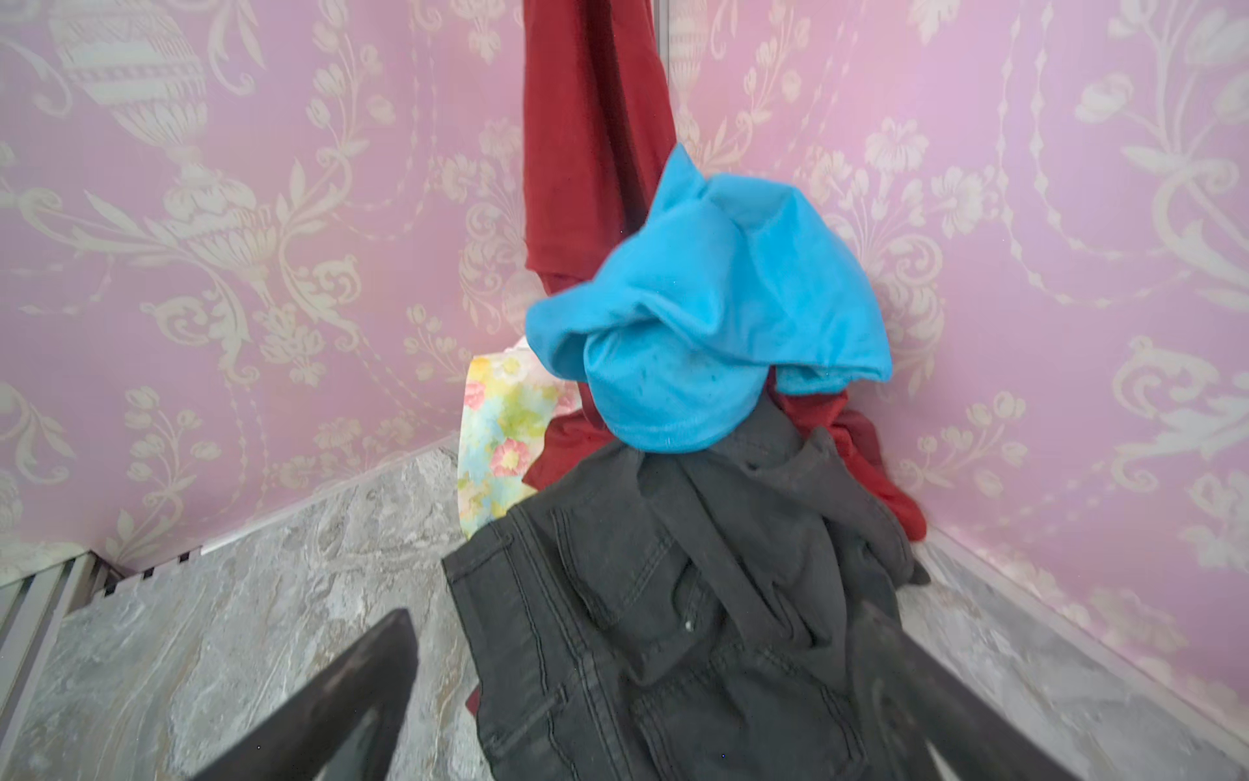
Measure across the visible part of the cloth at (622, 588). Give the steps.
Actual span ≈ 33.5 cm
Edge pixels: (451, 590), (895, 587)
Span in pixels = sqrt((895 - 451)^2 + (590 - 587)^2) = 444 px
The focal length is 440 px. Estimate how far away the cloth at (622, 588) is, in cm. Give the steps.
Depth = focal length * actual span / span in pixels = 440 * 33.5 / 444 = 33.2 cm
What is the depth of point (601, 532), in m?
0.390
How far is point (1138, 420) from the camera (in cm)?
29.9
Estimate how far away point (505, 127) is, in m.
0.509
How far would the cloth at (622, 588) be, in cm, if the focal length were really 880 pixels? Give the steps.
Depth = focal length * actual span / span in pixels = 880 * 33.5 / 444 = 66.4 cm
